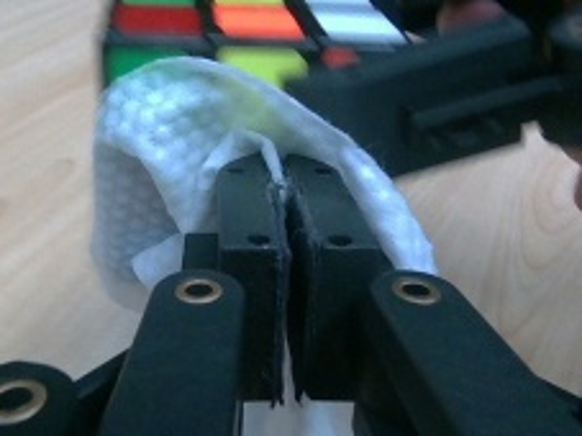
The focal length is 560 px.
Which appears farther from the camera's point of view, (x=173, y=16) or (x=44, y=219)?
(x=44, y=219)

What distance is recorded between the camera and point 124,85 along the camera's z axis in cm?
9.2

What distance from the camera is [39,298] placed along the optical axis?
0.223 meters

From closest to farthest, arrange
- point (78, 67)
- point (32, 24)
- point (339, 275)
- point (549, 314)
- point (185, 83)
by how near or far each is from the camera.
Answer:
1. point (339, 275)
2. point (185, 83)
3. point (549, 314)
4. point (78, 67)
5. point (32, 24)

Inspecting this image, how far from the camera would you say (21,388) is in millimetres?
56

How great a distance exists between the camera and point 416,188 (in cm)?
30.5

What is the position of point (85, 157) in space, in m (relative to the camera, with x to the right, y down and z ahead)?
(-0.112, -0.033, 0.292)

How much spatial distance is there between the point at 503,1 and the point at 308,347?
4.70 inches

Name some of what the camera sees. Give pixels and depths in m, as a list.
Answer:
- wipe (175, 139): 0.087 m

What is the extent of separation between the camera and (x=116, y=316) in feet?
0.729

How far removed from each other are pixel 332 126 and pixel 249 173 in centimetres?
1.6

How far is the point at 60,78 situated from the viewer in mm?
345

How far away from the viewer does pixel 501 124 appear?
96mm

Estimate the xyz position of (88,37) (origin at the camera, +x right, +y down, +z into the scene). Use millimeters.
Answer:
(-149, -133, 388)

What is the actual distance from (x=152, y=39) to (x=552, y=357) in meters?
0.213

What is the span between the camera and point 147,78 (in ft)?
0.305

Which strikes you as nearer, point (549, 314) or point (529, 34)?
point (529, 34)

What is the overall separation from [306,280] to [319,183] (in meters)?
0.019
